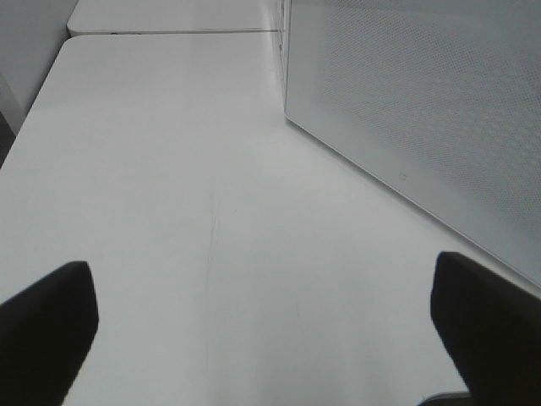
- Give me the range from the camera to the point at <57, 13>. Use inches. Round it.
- About 31 inches.
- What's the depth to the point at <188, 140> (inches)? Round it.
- I'd say 22 inches.
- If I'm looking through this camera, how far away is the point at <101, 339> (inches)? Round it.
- Depth: 14 inches.
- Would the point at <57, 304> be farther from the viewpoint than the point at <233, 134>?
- No
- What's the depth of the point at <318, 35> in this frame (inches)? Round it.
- Depth: 18 inches.
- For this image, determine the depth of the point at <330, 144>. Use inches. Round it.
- Somewhere near 21 inches.
